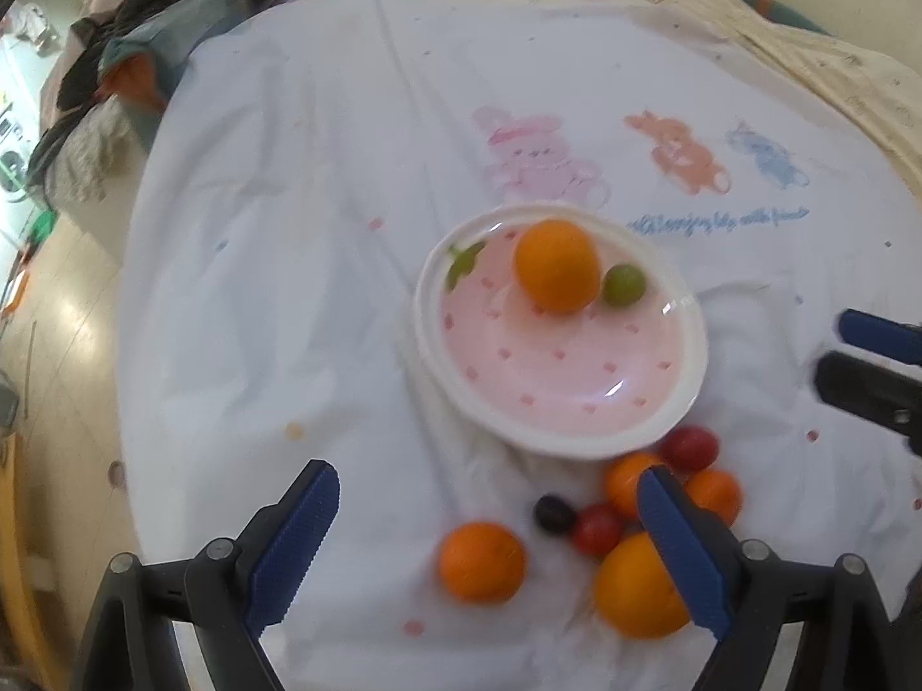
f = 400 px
If told to leave out the wider object, which of the pink strawberry-pattern plate at pixel (596, 382) or the orange at pixel (557, 266) would you keep?
Answer: the orange
The pink strawberry-pattern plate at pixel (596, 382) is smaller than the orange at pixel (557, 266) in real life: false or true?
Answer: false
